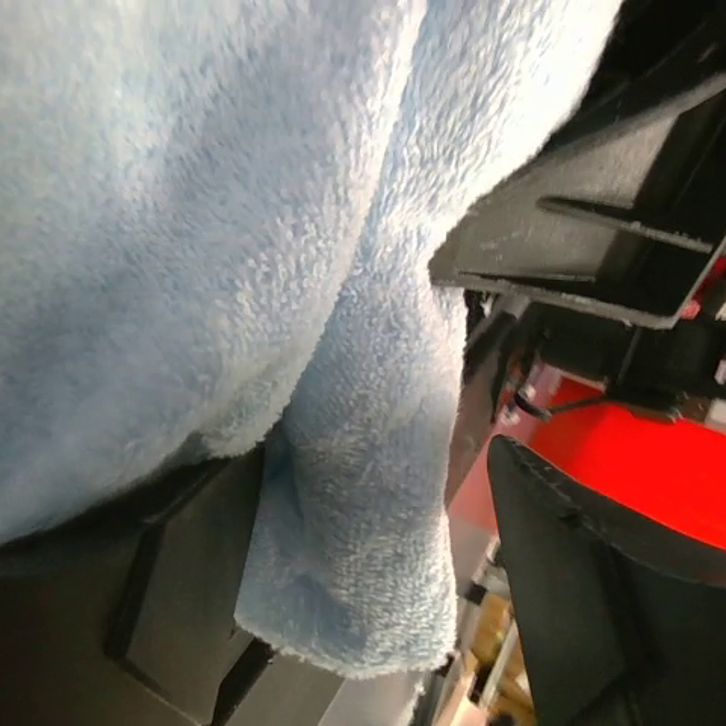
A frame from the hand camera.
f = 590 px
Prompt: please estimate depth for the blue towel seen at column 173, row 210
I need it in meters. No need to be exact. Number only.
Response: 0.08

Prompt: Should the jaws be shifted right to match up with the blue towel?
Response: No.

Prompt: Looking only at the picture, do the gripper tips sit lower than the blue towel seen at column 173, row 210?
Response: Yes.

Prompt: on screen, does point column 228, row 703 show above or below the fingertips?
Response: Below.

